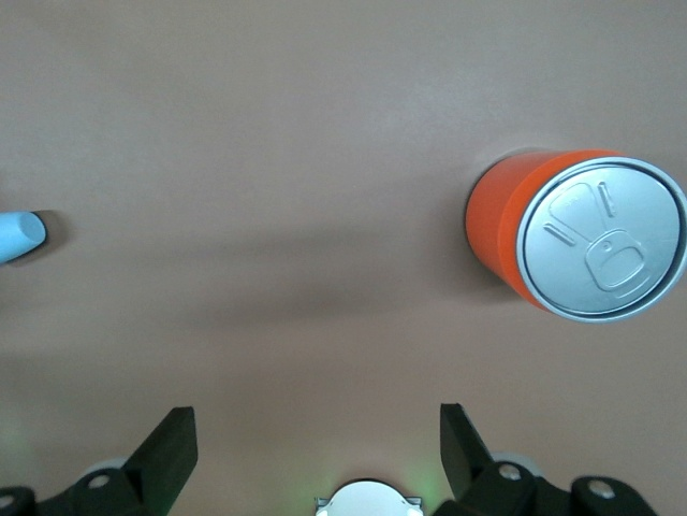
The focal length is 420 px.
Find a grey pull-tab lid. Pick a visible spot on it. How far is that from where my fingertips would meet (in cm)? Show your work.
Where the fingertips would meet: pixel (318, 411), depth ~ 16.4 cm
Grey pull-tab lid: pixel (602, 235), depth ~ 39.9 cm
Ahead = object depth - fingertip depth = 39.9 - 16.4 = 23.5 cm
Right of the fingertips ~ 25.9 cm
Down from the fingertips ~ -8.3 cm
Distance = sqrt(ahead**2 + right**2 + down**2) = sqrt(23.5**2 + 25.9**2 + (-8.3)**2) = 35.9 cm
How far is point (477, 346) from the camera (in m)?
0.647
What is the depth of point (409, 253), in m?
0.623
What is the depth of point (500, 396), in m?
0.662
